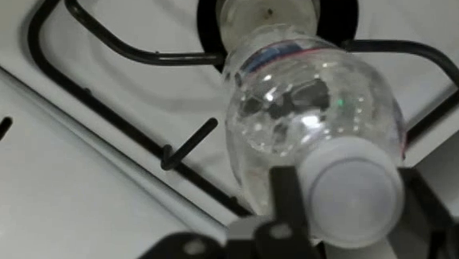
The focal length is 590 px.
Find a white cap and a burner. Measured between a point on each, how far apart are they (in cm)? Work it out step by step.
White cap: at (353, 193), depth ≈ 15.5 cm
Burner: at (242, 4), depth ≈ 35.1 cm
Gap across the image ≈ 10.0 cm
Depth gap = 35.1 - 15.5 = 19.6 cm
Straight-line distance = sqrt(gap across the image^2 + depth gap^2) = sqrt(10.0^2 + 19.6^2) = 22.0 cm
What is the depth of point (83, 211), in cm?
35.6
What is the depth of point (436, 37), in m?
0.379
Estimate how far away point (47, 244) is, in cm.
33.4
